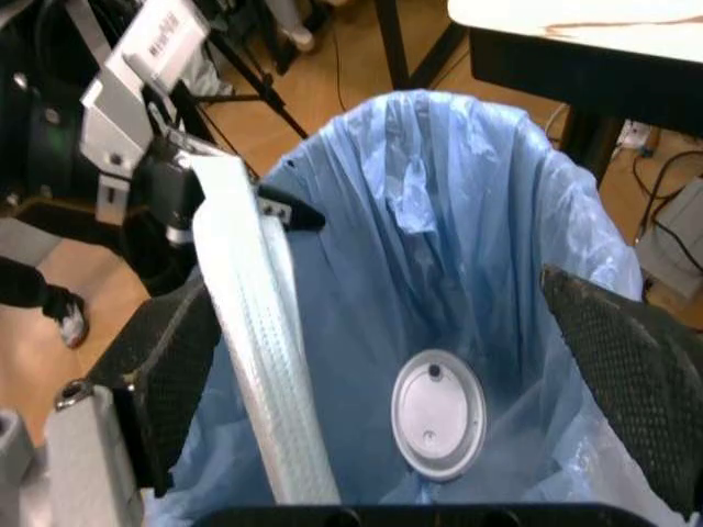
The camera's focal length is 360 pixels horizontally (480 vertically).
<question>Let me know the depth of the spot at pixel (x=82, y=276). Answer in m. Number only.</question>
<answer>1.691</answer>
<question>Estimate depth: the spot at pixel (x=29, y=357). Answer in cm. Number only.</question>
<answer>154.5</answer>
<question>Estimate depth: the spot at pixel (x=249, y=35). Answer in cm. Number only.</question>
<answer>207.8</answer>
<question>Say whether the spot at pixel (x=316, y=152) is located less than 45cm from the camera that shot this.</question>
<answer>Yes</answer>
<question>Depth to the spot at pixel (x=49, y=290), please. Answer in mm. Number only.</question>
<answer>1466</answer>
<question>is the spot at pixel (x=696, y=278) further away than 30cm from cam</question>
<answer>Yes</answer>
